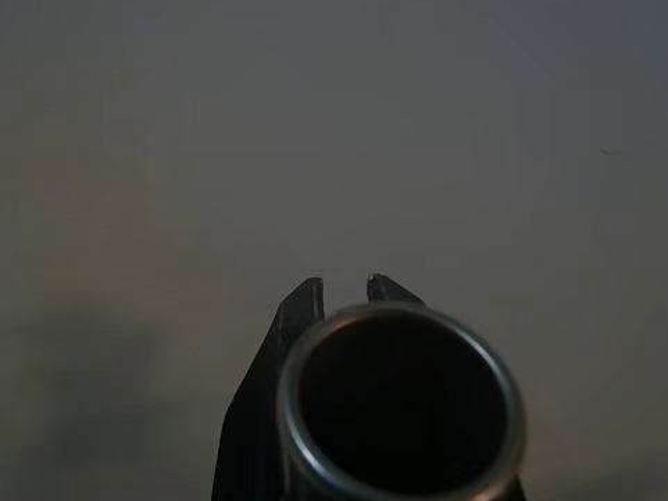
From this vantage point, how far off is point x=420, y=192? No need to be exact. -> Its depth is about 31 cm.
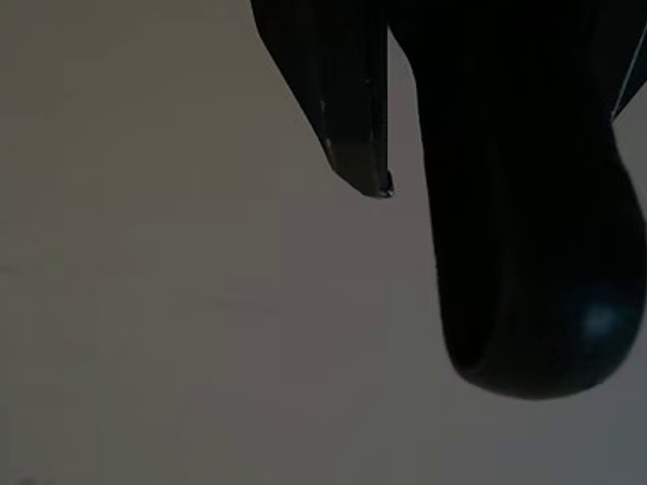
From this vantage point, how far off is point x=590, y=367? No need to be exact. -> Its depth is about 6 cm.
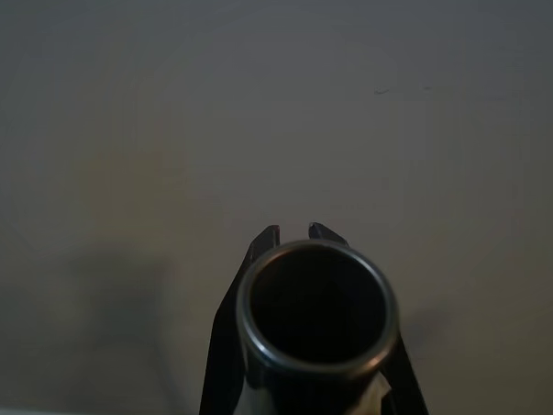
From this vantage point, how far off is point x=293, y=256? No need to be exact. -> Its depth is about 7 cm.
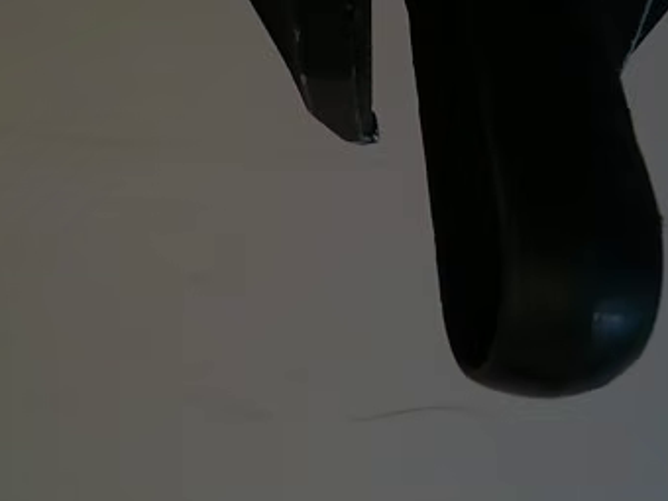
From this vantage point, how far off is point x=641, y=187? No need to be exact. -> Its depth is about 6 cm.
